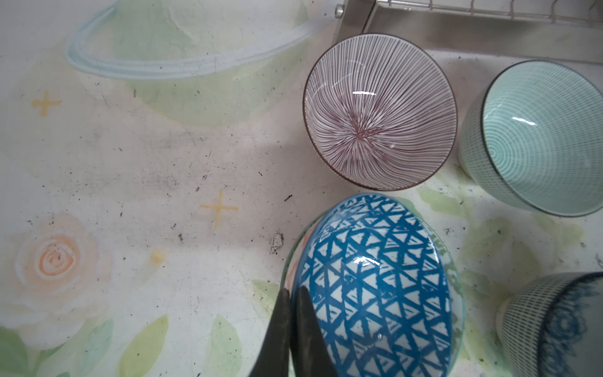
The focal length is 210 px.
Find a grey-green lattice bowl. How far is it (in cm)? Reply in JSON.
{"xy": [530, 150], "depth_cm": 19.6}
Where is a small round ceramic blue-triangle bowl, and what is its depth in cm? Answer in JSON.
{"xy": [365, 297], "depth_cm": 13.1}
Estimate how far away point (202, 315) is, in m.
0.18
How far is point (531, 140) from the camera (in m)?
0.20
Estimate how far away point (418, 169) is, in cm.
16.1
